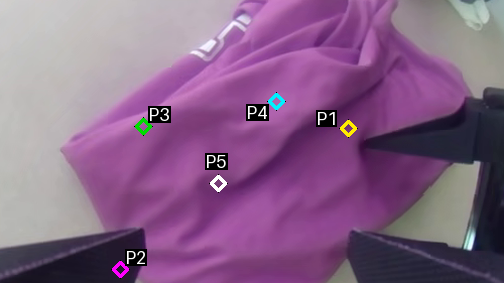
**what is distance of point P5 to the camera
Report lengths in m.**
Approx. 0.194 m

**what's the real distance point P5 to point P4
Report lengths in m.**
Approx. 0.059 m

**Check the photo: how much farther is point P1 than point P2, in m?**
Approx. 0.143 m

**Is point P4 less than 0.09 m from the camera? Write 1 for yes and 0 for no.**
0

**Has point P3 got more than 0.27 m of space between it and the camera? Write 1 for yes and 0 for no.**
0

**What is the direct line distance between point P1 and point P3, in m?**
Approx. 0.134 m

